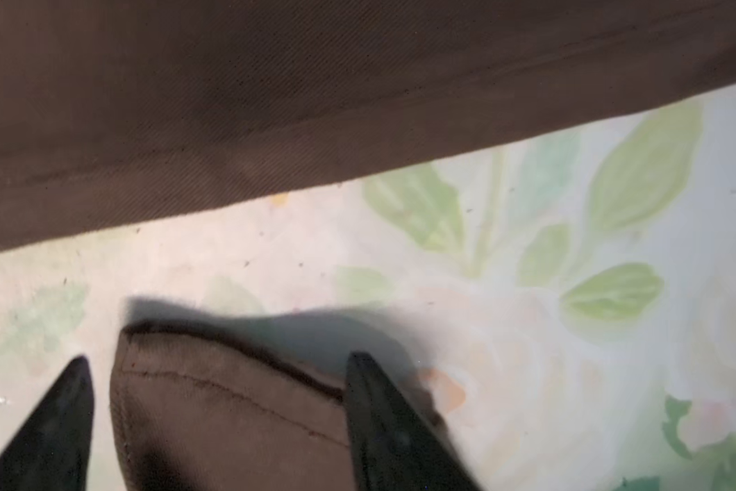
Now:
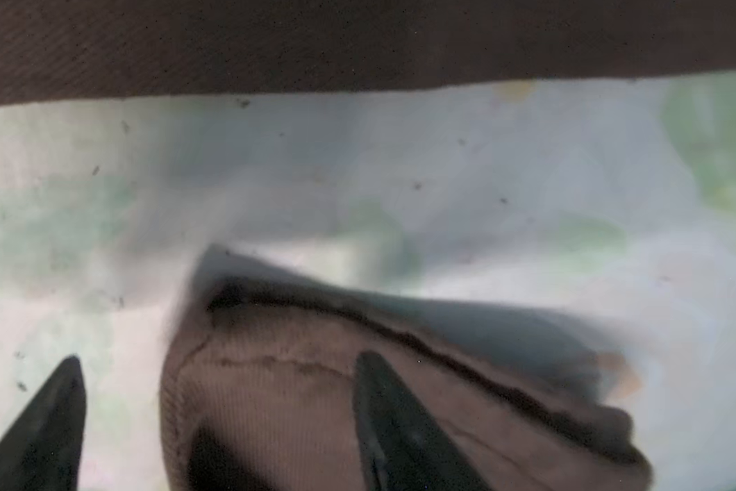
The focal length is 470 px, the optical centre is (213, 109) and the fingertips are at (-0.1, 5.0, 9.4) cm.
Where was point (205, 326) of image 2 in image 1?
[132, 351]
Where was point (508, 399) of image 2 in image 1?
[333, 396]
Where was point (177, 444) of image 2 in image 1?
[125, 445]
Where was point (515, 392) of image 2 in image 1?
[336, 390]
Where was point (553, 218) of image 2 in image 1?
[336, 271]
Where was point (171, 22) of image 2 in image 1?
[90, 195]
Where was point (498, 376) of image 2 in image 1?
[322, 378]
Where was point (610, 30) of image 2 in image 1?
[309, 162]
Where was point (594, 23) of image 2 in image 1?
[299, 160]
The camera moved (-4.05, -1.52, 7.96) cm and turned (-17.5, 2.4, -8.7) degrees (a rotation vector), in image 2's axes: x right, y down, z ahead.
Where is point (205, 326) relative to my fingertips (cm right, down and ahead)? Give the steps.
Match in image 1: (132, 351)
Lens distortion: small, but non-square pixels can throw off triangulation
Depth ≈ 10.5 cm
Right of the camera ≈ -0.2 cm
Down from the camera ≈ 4.5 cm
Offset = (right, down, depth) − fingertips = (-0.2, 4.5, 10.5) − (-0.1, 5.0, 9.4) = (-0.1, -0.5, 1.1) cm
Between the fingers? maybe
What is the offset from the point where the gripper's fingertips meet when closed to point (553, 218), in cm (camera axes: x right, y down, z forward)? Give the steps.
Match in image 1: (336, 271)
Lens distortion: small
Without the rotation = (336, 271) rotated by (17.5, -2.4, 8.7) degrees = (295, 135)
Disparity in x = 295 − 553 = -258 px
Pixels from centre = 295 − 213 = 82 px
Depth = (focal length × move right − pixels from centre × move ahead) ÷ disparity = (470 × (-4.05) − 82 × 7.96) ÷ (-258) = (-1903.5 − 652.72) ÷ (-258) = -2556.22 ÷ (-258) = 9.9 cm
Right of the camera ≈ 7.1 cm
Down from the camera ≈ 2.1 cm
Offset = (right, down, depth) − fingertips = (7.1, 2.1, 9.9) − (-0.1, 5.0, 9.4) = (7.2, -2.9, 0.5) cm
Between the fingers? no
